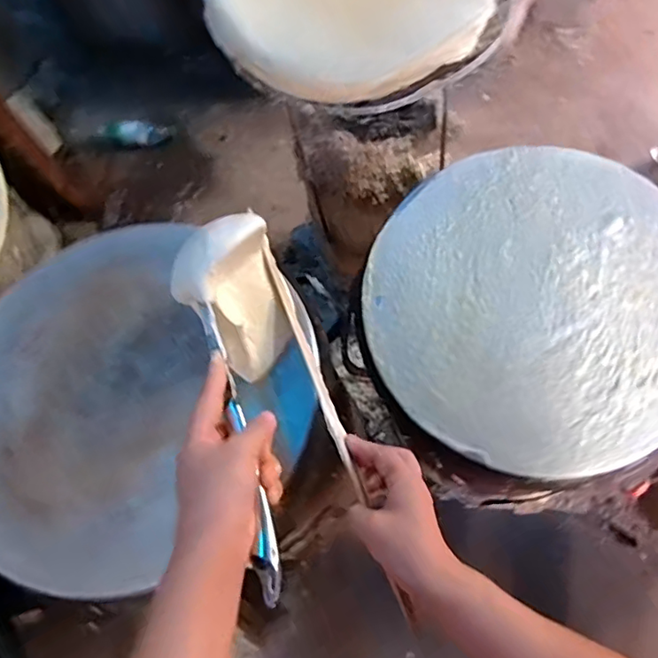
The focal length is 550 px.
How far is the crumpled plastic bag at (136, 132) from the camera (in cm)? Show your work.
Endpoints: (98, 134), (173, 134)
Real size: about 22.5 cm
Size in the image = 173 - 98 = 75 px
Distance = focal length * real size / size in the image = 550 * 22.5 / 75 = 165.0 cm
